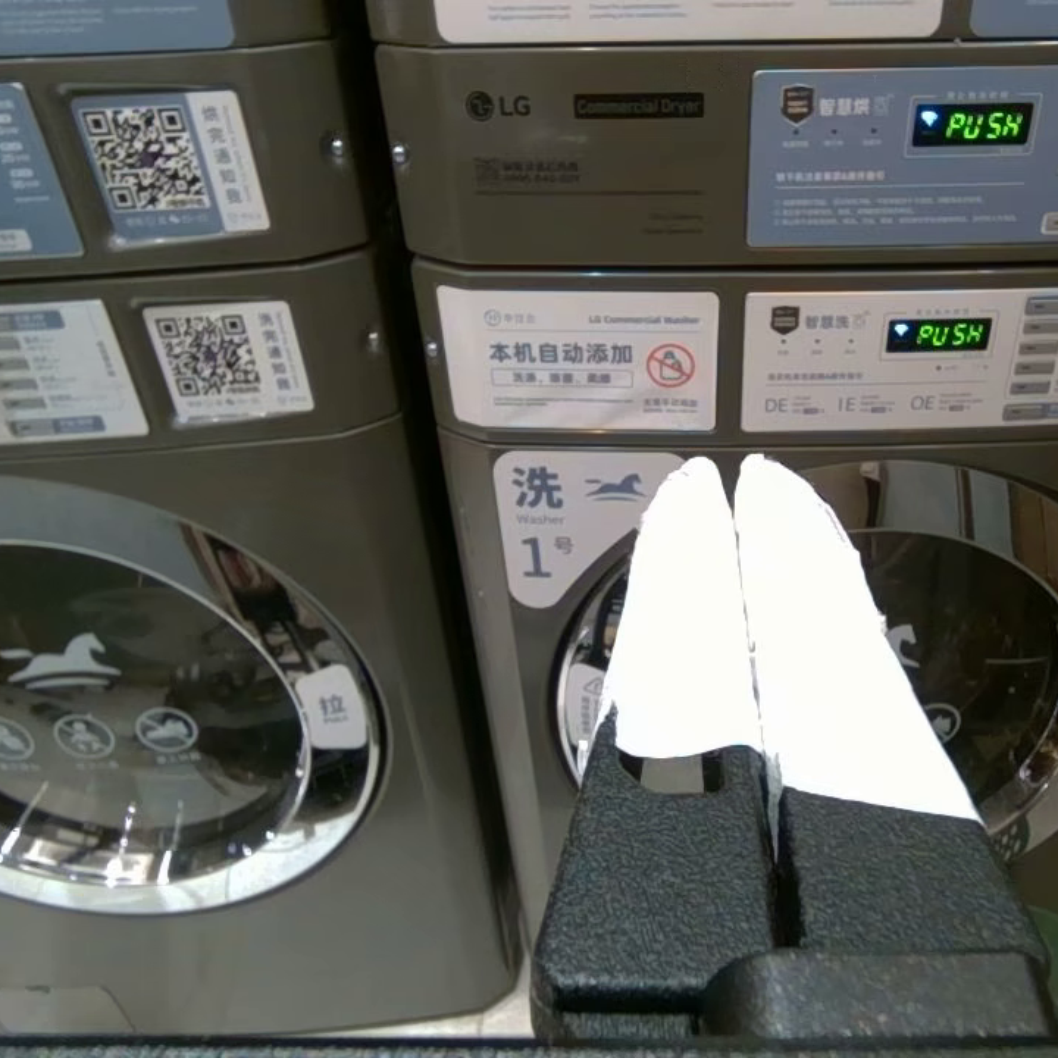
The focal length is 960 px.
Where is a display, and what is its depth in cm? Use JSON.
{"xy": [919, 335], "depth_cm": 62.0}
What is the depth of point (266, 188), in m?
0.591
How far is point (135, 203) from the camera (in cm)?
58.6
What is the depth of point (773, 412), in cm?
65.6
